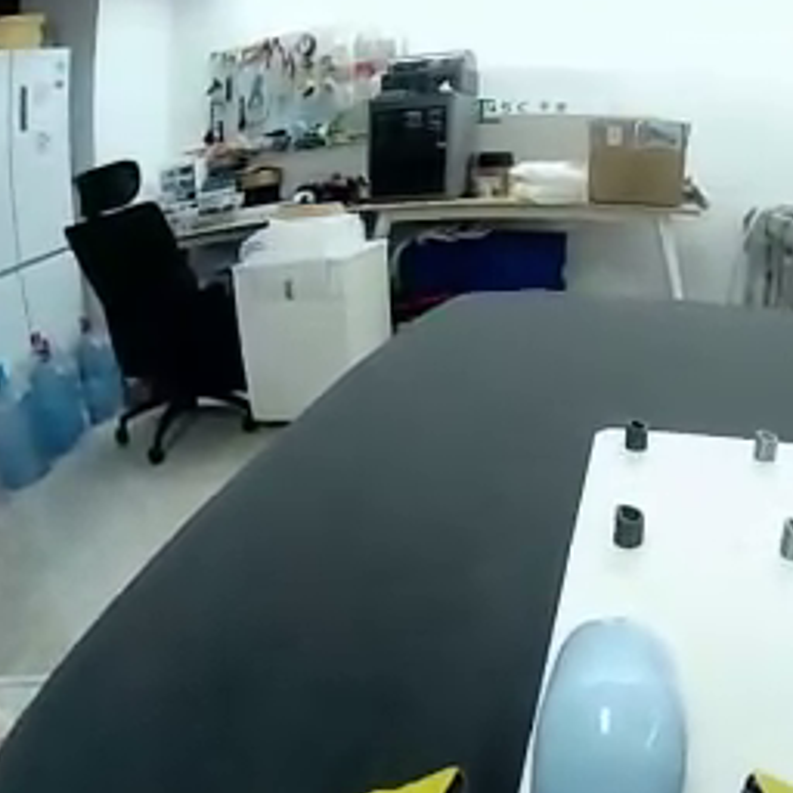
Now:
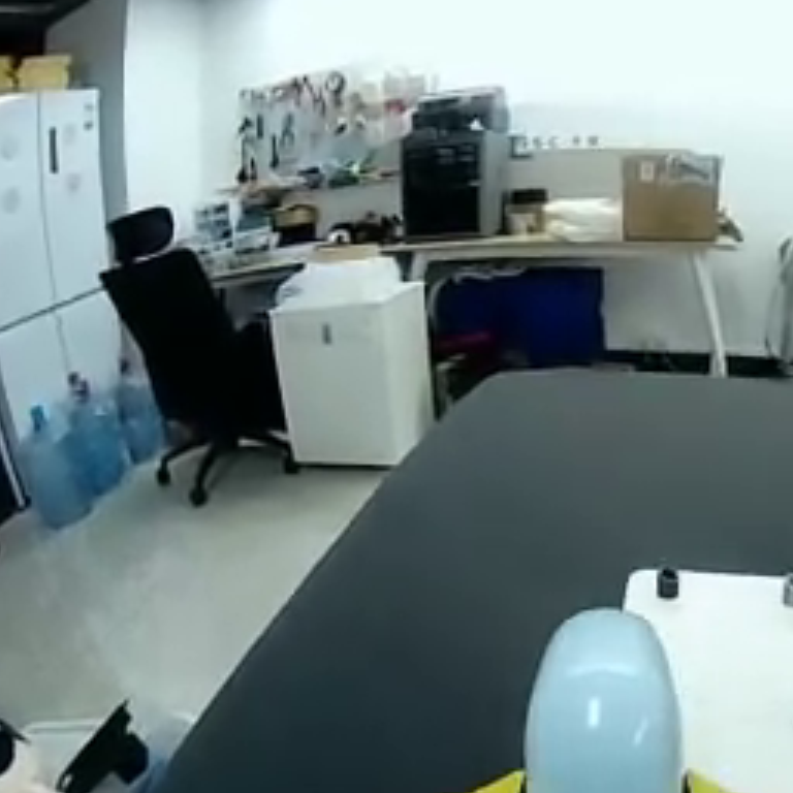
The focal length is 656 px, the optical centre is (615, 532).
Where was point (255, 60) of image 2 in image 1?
[228, 22]
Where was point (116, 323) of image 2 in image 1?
[79, 281]
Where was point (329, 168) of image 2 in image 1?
[296, 130]
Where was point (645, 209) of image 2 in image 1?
[611, 172]
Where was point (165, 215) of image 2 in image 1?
[132, 169]
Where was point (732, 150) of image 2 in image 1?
[699, 119]
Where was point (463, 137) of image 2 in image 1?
[431, 99]
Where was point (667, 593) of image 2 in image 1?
[635, 445]
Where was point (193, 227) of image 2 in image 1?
[159, 188]
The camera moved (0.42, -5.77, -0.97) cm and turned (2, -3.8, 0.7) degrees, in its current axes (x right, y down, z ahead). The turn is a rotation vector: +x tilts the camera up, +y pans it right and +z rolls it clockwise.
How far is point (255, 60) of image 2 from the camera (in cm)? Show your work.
Match in image 1: (228, 22)
Lens distortion: too large to triangulate
Depth by eye ~ 243.8 cm
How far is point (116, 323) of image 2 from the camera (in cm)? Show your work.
Match in image 1: (79, 281)
Lens distortion: too large to triangulate
Depth by eye ~ 244.6 cm
